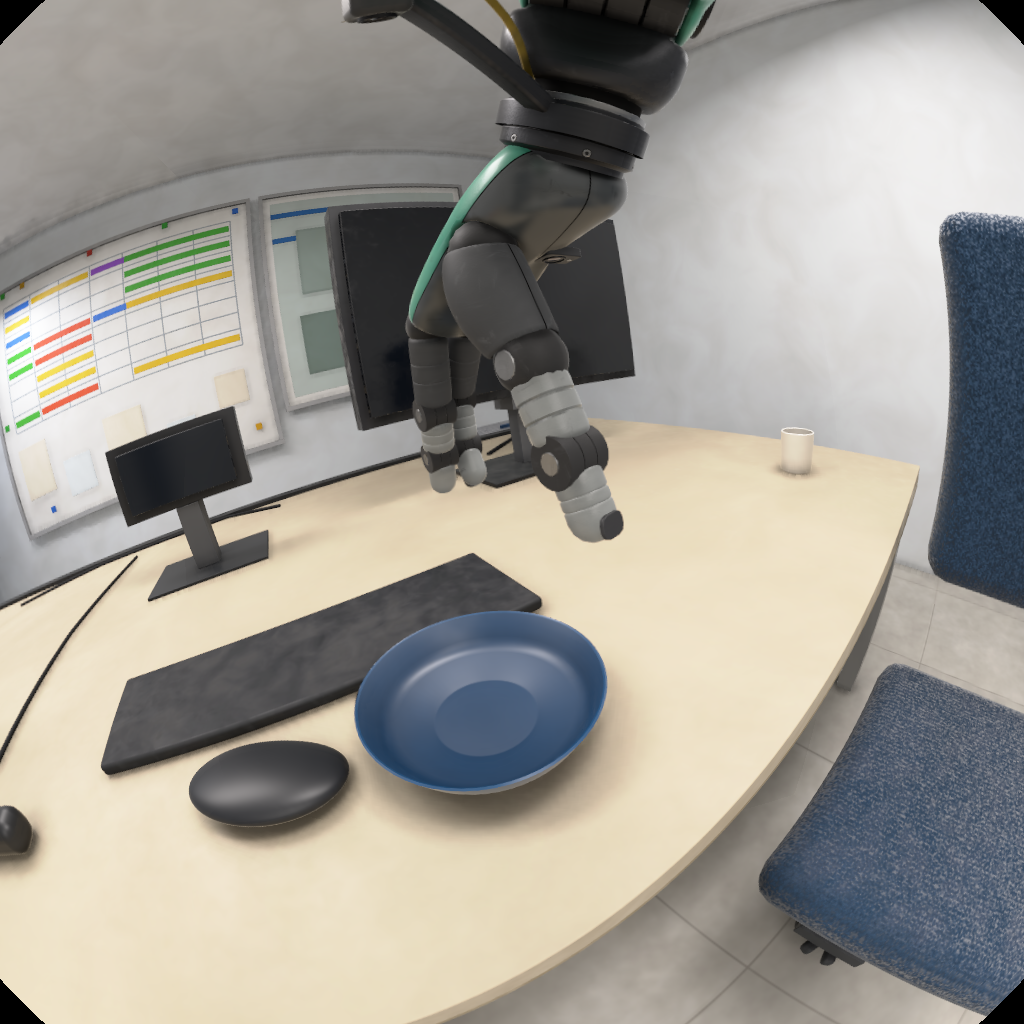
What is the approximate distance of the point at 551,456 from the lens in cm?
15.8

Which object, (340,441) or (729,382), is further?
(340,441)

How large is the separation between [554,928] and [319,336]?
3019mm

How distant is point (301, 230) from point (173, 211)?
1.018 metres

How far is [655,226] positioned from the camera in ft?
6.799

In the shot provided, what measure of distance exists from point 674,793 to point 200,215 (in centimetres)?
346.3

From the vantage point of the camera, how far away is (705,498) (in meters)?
0.768

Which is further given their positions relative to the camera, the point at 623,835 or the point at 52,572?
the point at 52,572

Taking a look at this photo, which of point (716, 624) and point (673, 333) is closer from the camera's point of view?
point (716, 624)

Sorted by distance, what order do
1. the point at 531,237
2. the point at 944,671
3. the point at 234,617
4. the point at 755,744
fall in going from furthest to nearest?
the point at 944,671 → the point at 234,617 → the point at 755,744 → the point at 531,237

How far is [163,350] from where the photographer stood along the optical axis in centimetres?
189.4

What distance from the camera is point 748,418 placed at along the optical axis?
6.801ft

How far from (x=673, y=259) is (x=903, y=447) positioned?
167.4cm

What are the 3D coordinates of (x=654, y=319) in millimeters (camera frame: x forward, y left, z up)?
(2385, -916, 1238)

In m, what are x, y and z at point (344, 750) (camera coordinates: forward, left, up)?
(0.325, 0.157, -0.223)

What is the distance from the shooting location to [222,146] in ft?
4.845

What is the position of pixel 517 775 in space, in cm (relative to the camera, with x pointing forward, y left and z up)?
(27.3, -0.4, -19.9)

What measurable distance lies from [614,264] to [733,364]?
50.94 inches

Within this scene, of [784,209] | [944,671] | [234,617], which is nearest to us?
[234,617]

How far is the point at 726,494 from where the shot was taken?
0.770m

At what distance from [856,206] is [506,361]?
2.268 meters

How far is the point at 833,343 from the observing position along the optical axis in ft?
4.888

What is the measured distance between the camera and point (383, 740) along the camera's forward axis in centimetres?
30.8
